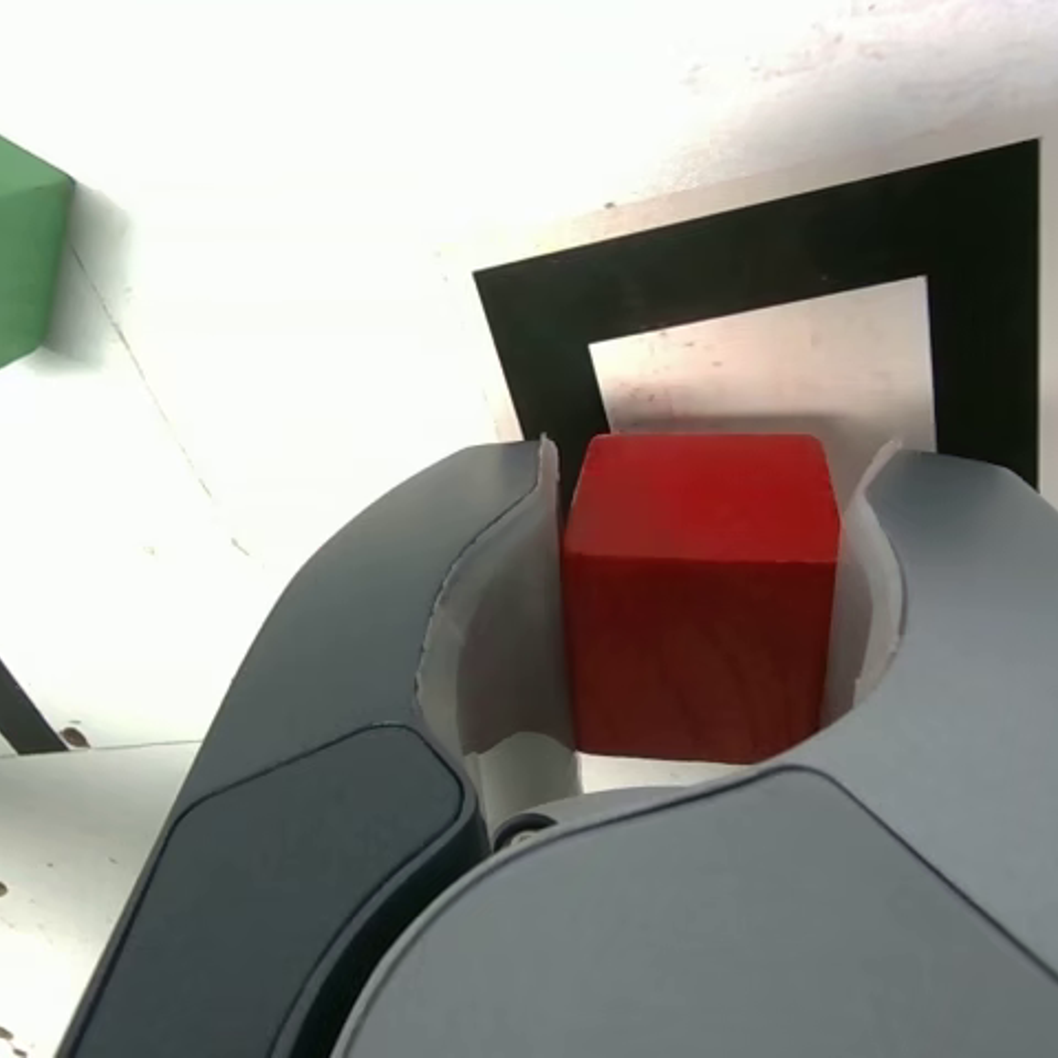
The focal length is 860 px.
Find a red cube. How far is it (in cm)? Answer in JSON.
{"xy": [702, 591], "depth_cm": 11.8}
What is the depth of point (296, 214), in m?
0.163
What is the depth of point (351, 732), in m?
0.075
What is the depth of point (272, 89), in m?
0.152
